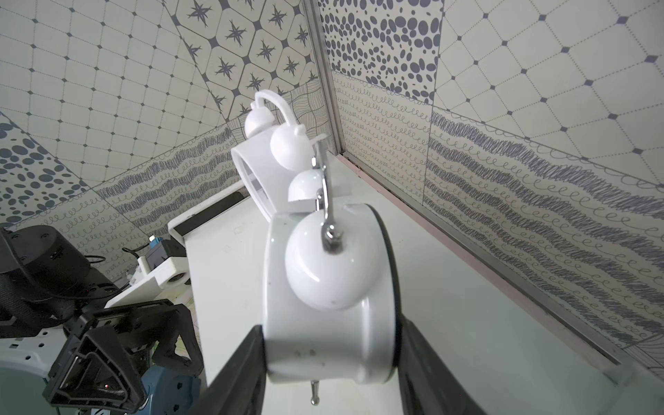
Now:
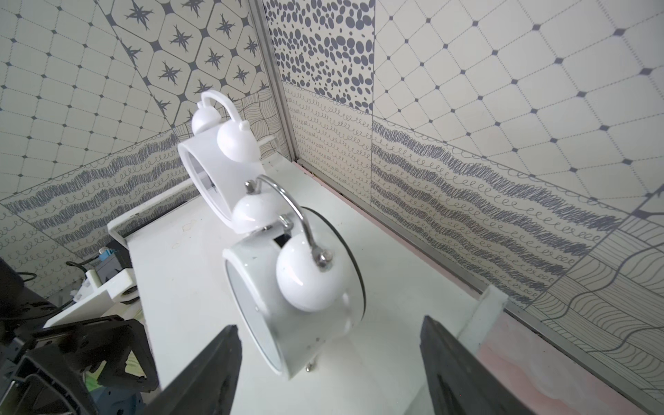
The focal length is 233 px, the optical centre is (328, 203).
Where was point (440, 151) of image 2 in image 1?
[519, 149]
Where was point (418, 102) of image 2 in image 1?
[494, 90]
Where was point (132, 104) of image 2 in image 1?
[193, 100]
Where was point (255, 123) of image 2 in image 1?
[303, 116]
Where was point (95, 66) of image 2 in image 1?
[163, 66]
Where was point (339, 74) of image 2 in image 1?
[396, 61]
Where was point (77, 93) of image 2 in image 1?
[149, 91]
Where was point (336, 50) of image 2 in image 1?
[394, 33]
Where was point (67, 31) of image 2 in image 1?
[140, 35]
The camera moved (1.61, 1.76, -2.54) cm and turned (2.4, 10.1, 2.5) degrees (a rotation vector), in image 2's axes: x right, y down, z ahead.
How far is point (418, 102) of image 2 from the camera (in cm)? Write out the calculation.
Same point in image 1: (494, 90)
Lens distortion: small, but non-square pixels can throw off triangulation
Depth ≈ 42.2 cm
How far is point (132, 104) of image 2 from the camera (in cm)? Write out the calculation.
Same point in image 1: (193, 100)
Lens distortion: small, but non-square pixels can throw off triangulation
Depth ≈ 54.9 cm
